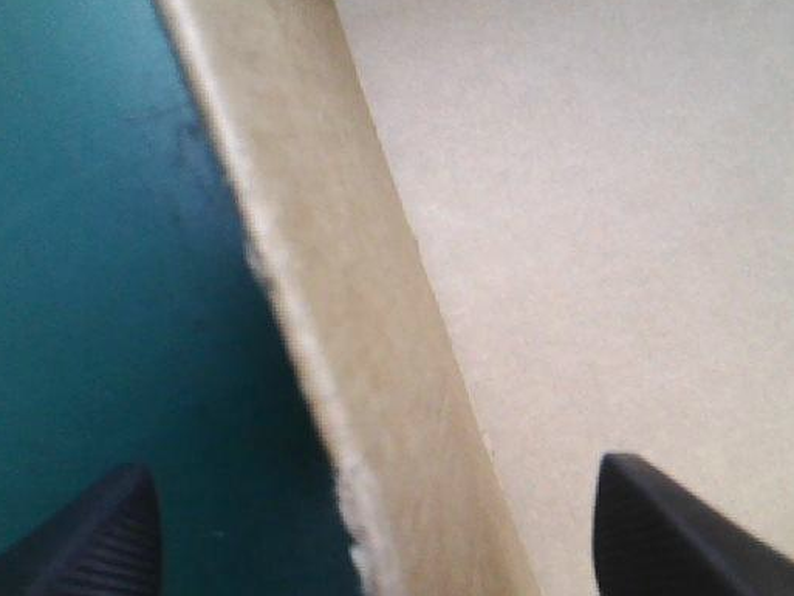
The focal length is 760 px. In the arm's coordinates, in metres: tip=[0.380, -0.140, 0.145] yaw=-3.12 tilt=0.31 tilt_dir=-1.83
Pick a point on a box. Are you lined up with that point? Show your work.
Box: at (557, 215)
Spot straight below the gripper: (381, 514)
Offset right in the picture ≈ 0.050 m
Offset up in the picture ≈ 0.049 m
Picture right, in the arm's axes = (cos(yaw), sin(yaw)) = (cos(-3.12), sin(-3.12)) = (-1.000, -0.022)
Picture up, in the arm's axes = (-sin(yaw), cos(yaw)) = (0.022, -1.000)
Move = offset right × picture right + offset up × picture up = 0.050 × (-1.000, -0.022) + 0.049 × (0.022, -1.000) = (-0.049, -0.050) m
Goal = tip + move = (0.380, -0.140) + (-0.049, -0.050) = (0.331, -0.190) m
Length of the move = √((-0.049)² + (-0.050)²) = 0.070 m
Lined up (within 0.02 m)? 0.070 ≥ 0.02, so no
